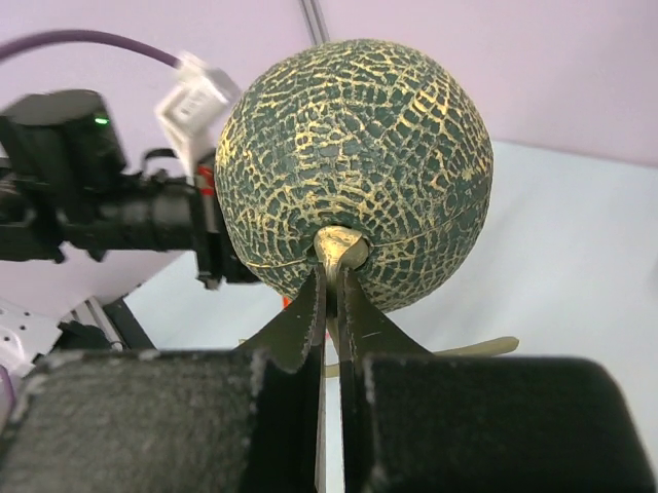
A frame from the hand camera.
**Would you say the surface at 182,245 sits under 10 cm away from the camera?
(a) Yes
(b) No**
(b)

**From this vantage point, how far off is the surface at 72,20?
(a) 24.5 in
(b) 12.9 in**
(a)

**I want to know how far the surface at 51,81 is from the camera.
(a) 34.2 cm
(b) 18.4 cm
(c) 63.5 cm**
(c)

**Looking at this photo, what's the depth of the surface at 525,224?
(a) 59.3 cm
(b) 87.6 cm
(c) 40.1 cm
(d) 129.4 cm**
(a)

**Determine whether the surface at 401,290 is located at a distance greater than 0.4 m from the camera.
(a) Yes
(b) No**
(b)

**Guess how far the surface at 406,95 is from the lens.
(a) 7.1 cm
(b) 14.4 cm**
(b)

